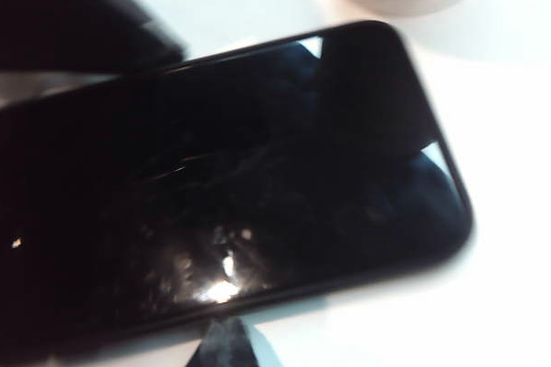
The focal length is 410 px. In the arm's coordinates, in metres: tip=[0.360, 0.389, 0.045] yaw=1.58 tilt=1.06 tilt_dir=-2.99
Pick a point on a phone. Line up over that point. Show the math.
Phone: pixel (235, 181)
Going straight down, the gripper lands at: (232, 325)
Offset right in the picture: about 0.000 m
Offset up in the picture: about 0.036 m
Picture right, in the arm's axes = (cos(yaw), sin(yaw)) = (cos(1.58), sin(1.58)) = (-0.009, 1.000)
Picture up, in the arm's axes = (-sin(yaw), cos(yaw)) = (-1.000, -0.009)
Move = offset right * picture right + offset up * picture up = 0.000 * (-0.009, 1.000) + 0.036 * (-1.000, -0.009) = (-0.036, 0.000) m
Target = tip + move = (0.360, 0.389) + (-0.036, 0.000) = (0.324, 0.389) m
Length of the move = sqrt((-0.036)^2 + 0.000^2) = 0.036 m
Already lined up (within 0.02 m)? 0.036 >= 0.02, so no
